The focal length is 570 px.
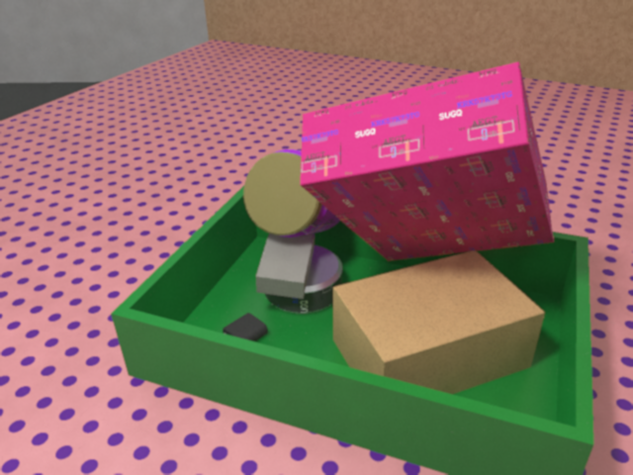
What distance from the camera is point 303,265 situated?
557 mm

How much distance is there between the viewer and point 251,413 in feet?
1.586

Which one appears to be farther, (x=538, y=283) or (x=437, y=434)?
(x=538, y=283)

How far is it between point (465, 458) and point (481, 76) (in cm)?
27.4

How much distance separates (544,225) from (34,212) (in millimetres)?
657

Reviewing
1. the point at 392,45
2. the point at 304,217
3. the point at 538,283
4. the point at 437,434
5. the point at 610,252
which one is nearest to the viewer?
the point at 437,434

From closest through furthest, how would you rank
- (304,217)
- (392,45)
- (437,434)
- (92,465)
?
(437,434), (92,465), (304,217), (392,45)

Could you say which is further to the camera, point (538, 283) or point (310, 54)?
point (310, 54)

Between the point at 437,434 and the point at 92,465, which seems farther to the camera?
the point at 92,465

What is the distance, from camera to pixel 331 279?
58.0 cm

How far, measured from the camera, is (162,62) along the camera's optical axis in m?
1.385

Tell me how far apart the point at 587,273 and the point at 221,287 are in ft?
1.218

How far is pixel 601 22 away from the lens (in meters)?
1.112

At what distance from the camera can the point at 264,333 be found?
1.817 ft

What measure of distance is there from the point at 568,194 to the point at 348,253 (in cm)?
34.6

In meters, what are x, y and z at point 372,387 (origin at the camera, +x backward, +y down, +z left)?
(-0.412, 0.109, -0.041)

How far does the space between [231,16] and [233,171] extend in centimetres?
79.7

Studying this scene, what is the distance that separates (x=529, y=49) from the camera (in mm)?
1198

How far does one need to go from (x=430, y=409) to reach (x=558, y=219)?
0.436 metres

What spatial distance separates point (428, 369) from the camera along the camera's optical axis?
18.19 inches

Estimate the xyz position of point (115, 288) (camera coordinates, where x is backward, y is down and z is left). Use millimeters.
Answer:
(-634, 57, 226)

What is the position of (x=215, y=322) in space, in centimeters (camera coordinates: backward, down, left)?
(-57.9, 8.7, 10.4)

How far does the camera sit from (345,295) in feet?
1.658
